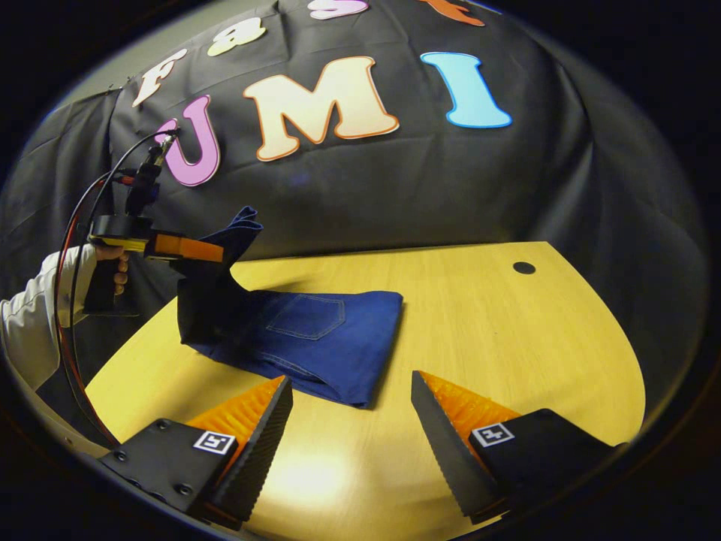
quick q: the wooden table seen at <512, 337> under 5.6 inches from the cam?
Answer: no
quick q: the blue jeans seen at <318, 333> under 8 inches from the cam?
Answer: no
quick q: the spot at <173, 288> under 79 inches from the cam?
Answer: yes
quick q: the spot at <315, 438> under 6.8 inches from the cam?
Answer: no
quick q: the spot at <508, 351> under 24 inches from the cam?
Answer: yes
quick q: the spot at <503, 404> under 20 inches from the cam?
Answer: yes
